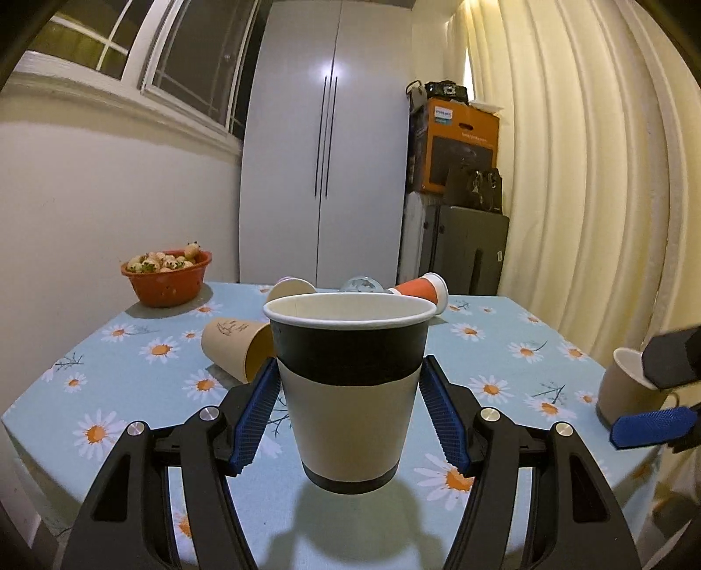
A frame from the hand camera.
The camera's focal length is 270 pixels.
**Question:** What's the distance from my viewpoint to the spot at (326, 103) (mm)?
**Answer:** 1327 mm.

**Question:** Give the pixel coordinates of a tan cup.
**Answer:** (235, 346)

**Question:** Point to the daisy tablecloth.
**Answer:** (144, 378)

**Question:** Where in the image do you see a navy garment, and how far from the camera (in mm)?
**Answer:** Not in the image.

**Question:** Determine whether the spot at (472, 172) is positioned at a distance of less than 500 mm from the camera.
**Answer:** No.

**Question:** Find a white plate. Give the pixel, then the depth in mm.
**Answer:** No white plate in view.

